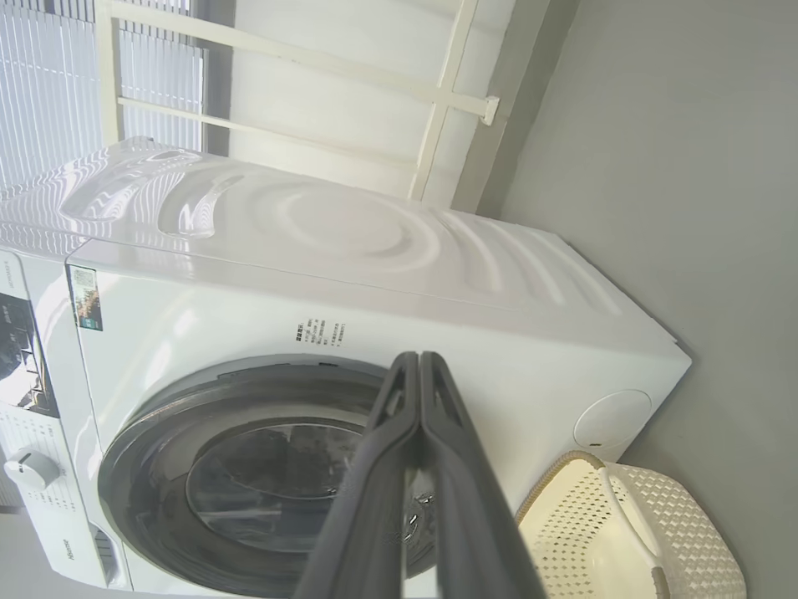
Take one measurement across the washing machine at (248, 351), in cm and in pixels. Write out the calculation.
Physical size ≈ 80.9 cm
Opposite edges: (3, 448), (547, 233)
Apparent size = √((547 - 3)² + (448 - 233)²) = 585 px
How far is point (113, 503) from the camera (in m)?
0.43
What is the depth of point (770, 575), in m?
0.36
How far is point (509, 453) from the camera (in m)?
0.51
